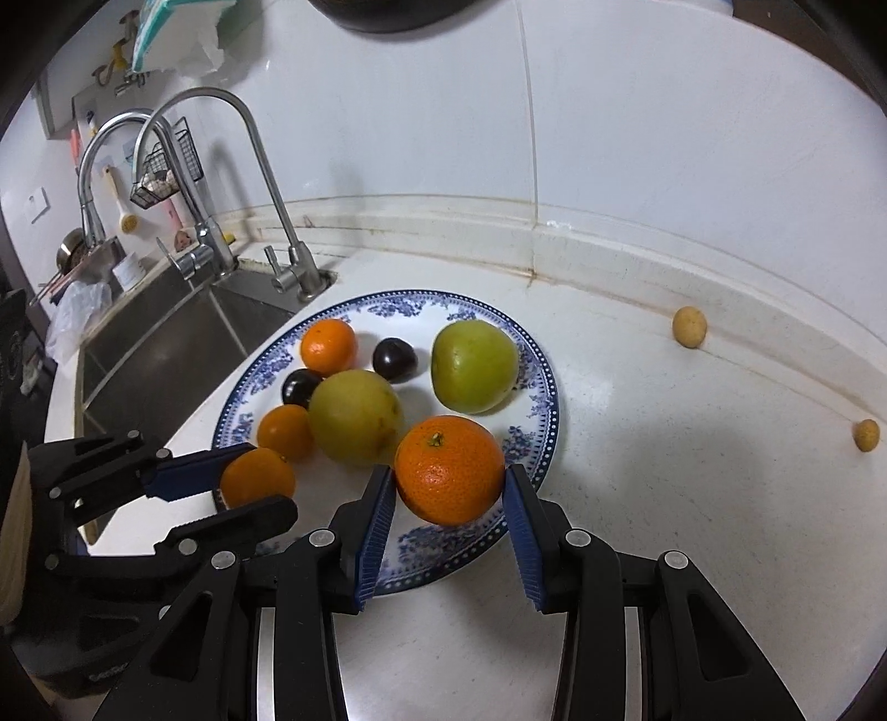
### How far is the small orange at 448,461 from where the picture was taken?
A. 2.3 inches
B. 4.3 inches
B. 4.3 inches

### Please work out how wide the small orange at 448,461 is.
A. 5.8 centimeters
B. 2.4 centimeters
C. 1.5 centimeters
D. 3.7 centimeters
D. 3.7 centimeters

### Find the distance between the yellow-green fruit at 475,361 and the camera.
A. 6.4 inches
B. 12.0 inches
A. 6.4 inches

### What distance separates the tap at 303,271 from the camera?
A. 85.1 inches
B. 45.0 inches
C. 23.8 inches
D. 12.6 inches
D. 12.6 inches

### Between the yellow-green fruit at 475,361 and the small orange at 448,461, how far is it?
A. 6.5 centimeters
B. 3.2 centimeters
A. 6.5 centimeters

